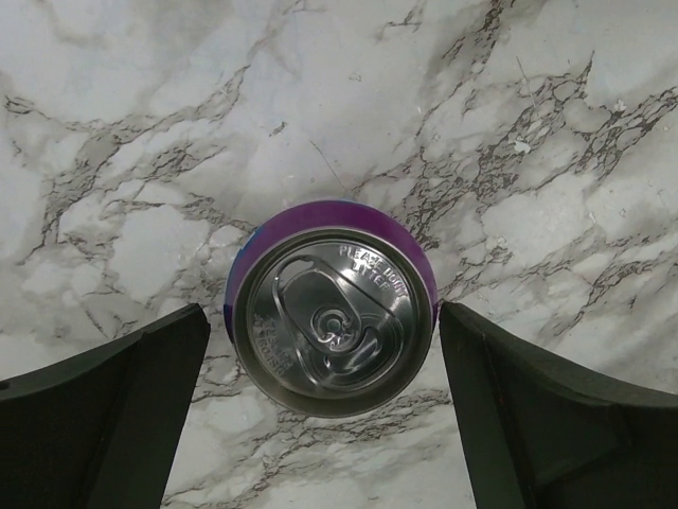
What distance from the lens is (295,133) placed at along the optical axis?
212 millimetres

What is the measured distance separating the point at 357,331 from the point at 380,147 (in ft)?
0.425

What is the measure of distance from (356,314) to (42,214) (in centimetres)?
19.4

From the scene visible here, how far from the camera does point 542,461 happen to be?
0.245 ft

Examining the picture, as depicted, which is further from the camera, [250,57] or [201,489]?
[201,489]

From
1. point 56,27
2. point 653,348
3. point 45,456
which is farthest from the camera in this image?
point 653,348

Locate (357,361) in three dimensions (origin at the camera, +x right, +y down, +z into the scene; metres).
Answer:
(0.004, 0.028, 0.115)

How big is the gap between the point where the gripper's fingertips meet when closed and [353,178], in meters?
0.092

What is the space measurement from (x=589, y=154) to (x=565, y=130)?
0.019 metres

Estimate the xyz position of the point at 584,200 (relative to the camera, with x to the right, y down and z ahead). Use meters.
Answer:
(0.132, -0.032, 0.225)

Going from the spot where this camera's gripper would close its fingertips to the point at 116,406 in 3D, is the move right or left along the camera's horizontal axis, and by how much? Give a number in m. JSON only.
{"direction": "left", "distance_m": 0.042}

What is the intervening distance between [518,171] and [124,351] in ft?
0.665

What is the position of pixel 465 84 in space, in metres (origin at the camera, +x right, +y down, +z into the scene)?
(0.063, -0.090, 0.211)

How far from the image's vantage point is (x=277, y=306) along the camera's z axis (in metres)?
0.111

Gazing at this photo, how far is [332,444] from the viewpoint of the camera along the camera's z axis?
24.6 cm

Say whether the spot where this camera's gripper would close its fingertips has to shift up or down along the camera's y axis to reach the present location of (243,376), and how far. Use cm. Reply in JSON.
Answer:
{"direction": "down", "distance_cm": 4.8}

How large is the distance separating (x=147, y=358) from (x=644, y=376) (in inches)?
10.82

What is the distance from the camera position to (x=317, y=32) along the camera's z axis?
0.667 feet

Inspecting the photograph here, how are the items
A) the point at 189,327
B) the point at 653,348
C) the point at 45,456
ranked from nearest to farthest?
the point at 45,456, the point at 189,327, the point at 653,348

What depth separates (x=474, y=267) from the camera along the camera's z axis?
22.9cm

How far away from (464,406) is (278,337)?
5.9 cm

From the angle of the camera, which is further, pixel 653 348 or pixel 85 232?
pixel 653 348

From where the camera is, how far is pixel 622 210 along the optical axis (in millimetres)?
227

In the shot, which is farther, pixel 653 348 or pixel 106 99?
pixel 653 348

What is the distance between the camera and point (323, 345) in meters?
0.113

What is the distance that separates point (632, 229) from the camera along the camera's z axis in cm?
22.9

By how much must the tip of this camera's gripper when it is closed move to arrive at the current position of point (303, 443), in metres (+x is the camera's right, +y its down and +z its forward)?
(-0.016, 0.090, 0.095)
